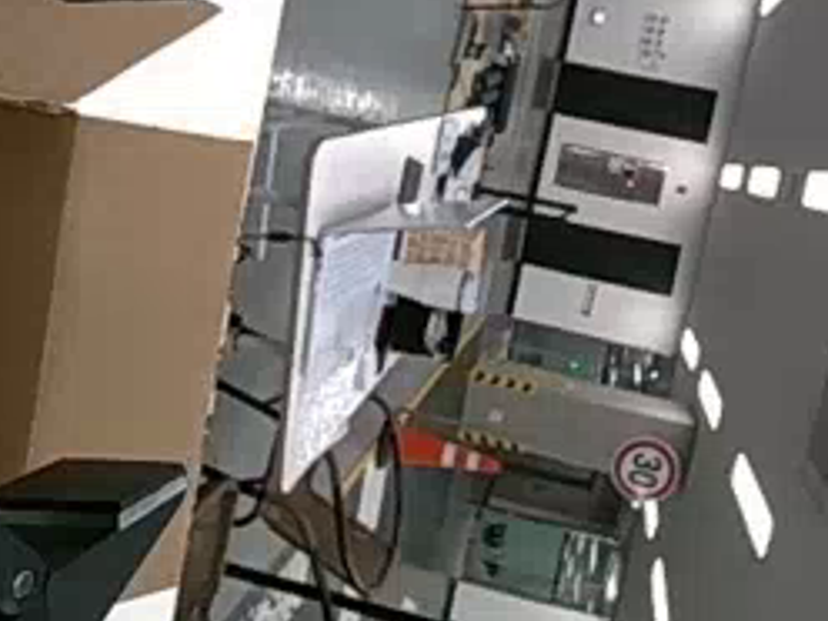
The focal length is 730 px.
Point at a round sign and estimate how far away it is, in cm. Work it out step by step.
Pixel: (646, 469)
Edges: (612, 469), (679, 469)
Size in the image = 679 − 612 = 67 px
Real size ≈ 45.3 cm
Depth = focal length × real size ÷ size in the image = 730 × 45.3 ÷ 67 = 493.6 cm
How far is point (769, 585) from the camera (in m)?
4.61
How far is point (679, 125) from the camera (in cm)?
1021.6
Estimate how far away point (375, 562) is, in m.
2.07
